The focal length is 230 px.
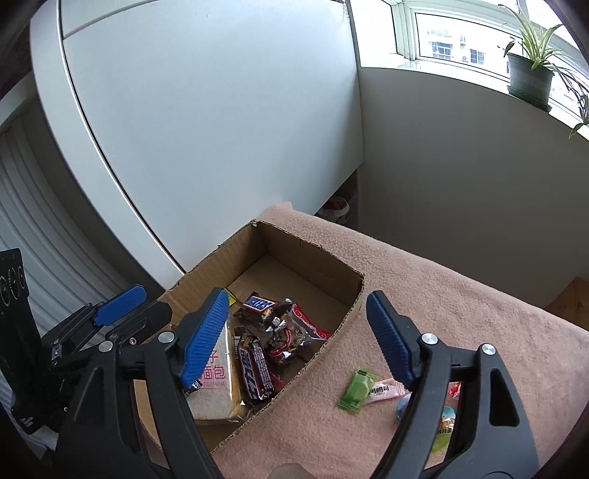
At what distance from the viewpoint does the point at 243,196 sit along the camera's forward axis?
1.133 feet

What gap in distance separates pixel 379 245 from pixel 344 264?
10.2 centimetres

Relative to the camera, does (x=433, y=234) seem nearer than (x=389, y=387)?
No

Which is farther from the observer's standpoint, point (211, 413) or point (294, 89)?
point (294, 89)

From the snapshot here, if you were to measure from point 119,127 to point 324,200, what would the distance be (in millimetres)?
472

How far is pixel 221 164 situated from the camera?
0.29 meters

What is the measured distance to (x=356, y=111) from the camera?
21.09 inches

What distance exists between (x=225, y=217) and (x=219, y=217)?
0.01m

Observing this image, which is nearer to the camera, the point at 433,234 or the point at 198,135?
the point at 198,135

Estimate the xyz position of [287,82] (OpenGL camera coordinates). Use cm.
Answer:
(-1.3, 25.7, -32.5)

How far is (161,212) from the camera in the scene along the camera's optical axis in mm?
241

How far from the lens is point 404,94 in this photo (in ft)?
1.45

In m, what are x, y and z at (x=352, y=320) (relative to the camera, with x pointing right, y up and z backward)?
(0.060, -0.093, -0.221)

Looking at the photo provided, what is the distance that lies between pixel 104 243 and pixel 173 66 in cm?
28.5

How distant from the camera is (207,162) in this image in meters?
0.27

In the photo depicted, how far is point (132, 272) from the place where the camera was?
327 mm

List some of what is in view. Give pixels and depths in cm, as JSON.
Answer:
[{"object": "box", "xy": [313, 254], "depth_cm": 23.3}]

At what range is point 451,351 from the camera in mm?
62
